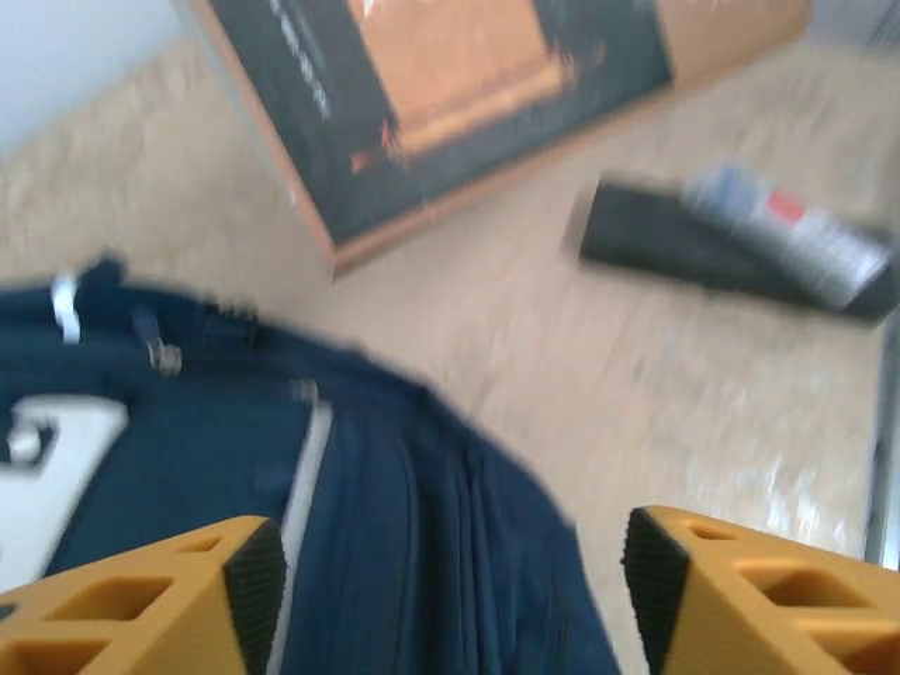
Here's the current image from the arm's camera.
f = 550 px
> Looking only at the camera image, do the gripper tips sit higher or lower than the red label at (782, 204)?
lower
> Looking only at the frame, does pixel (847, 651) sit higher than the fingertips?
no
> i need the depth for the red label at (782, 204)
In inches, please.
approx. 13.8in
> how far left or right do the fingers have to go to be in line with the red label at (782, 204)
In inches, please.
right 8.3in
